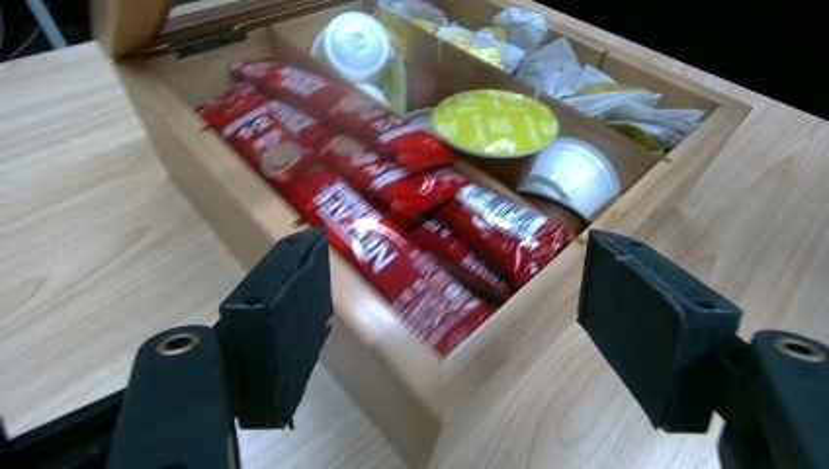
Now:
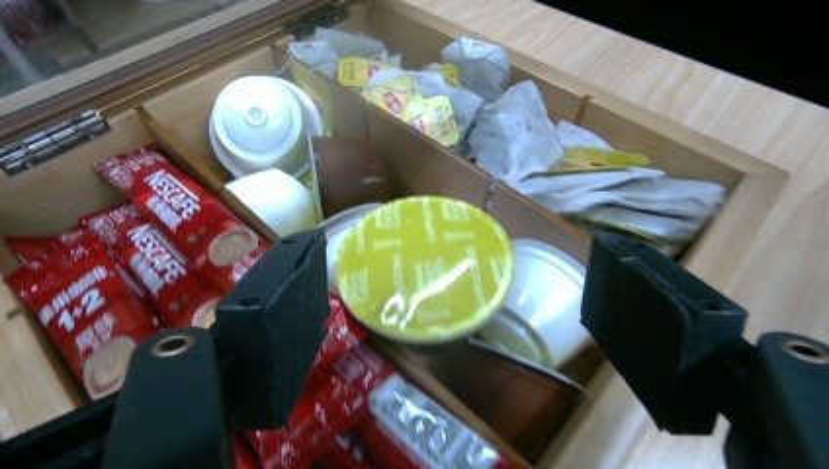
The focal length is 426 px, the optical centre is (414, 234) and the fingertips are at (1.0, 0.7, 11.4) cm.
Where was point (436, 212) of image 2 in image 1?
[501, 97]
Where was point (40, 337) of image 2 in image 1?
[224, 142]
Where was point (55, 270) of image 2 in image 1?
[232, 106]
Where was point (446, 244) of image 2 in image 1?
[509, 112]
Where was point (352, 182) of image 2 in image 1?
[426, 93]
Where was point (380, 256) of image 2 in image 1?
[464, 115]
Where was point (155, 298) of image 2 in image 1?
[299, 132]
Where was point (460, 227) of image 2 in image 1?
[518, 105]
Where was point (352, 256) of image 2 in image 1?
[444, 115]
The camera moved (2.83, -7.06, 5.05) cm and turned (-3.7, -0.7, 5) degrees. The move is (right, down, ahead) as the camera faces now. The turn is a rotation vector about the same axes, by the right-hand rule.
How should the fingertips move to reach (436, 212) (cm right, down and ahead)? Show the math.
Match in image 1: (501, 97)
Lens distortion: small
With the camera's turn undone = (501, 97) rotated by (3.7, 0.7, -5) degrees = (495, 58)
Shift in y = 58 − 212 = -154 px
Pixels from centre = 58 − 234 = -176 px
Depth = (focal length × move down − pixels from centre × move ahead) ÷ shift = (426 × (-7.06) − (-176) × 5.05) ÷ (-154) = (-3007.56 − (-888.8)) ÷ (-154) = -2118.76 ÷ (-154) = 13.8 cm
Right of the camera = (x − centre x) × depth ÷ focal length = (436 − 414) × 13.8 ÷ 426 = 0.7 cm
Down from the camera = (y − centre y) × depth ÷ focal length = (212 − 234) × 13.8 ÷ 426 = -0.7 cm
From the fingertips = (right, down, depth) − fingertips = (0.7, -0.7, 13.8) − (1.0, 0.7, 11.4) = (-0.3, -1.4, 2.4) cm
If I closed now, would that point be between the fingertips? no
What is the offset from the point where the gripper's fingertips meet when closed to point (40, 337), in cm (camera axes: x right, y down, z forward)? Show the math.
Match in image 1: (224, 142)
Lens distortion: small
With the camera's turn undone = (224, 142) rotated by (3.7, 0.7, -5) degrees = (219, 130)
Shift in y = 130 − 337 = -207 px
Pixels from centre = 130 − 234 = -104 px
Depth = (focal length × move down − pixels from centre × move ahead) ÷ shift = (426 × (-7.06) − (-104) × 5.05) ÷ (-207) = (-3007.56 − (-525.2)) ÷ (-207) = -2482.36 ÷ (-207) = 12.0 cm
Right of the camera ≈ -10.7 cm
Down from the camera ≈ 2.9 cm
From the fingertips = (right, down, depth) − fingertips = (-10.7, 2.9, 12.0) − (1.0, 0.7, 11.4) = (-11.7, 2.2, 0.6) cm
If I closed now, would that point be between the fingertips? no
